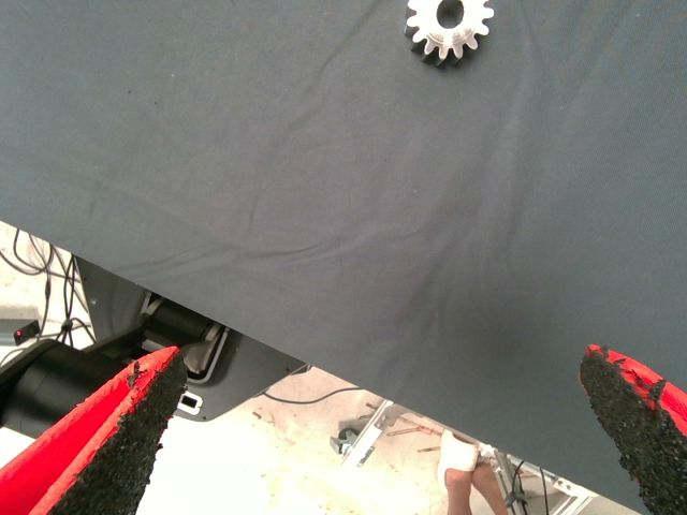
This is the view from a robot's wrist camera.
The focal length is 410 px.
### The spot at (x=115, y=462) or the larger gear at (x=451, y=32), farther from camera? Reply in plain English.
Of the spot at (x=115, y=462) and the larger gear at (x=451, y=32), the more distant from the viewpoint is the larger gear at (x=451, y=32).

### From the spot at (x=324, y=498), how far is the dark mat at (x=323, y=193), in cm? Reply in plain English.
The straight-line distance between the spot at (x=324, y=498) and the dark mat at (x=323, y=193) is 132.1 cm.

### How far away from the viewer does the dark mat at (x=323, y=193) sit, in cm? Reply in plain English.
The depth at the dark mat at (x=323, y=193) is 30.6 cm.

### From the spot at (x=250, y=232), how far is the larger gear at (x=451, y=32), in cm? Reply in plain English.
As the crow flies, the spot at (x=250, y=232) to the larger gear at (x=451, y=32) is 19.4 cm.

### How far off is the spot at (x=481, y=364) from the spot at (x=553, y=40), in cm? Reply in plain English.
The real-world distance between the spot at (x=553, y=40) and the spot at (x=481, y=364) is approximately 24.3 cm.

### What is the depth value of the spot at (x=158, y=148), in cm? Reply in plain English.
Seen from the camera, the spot at (x=158, y=148) lies at a depth of 30.0 cm.

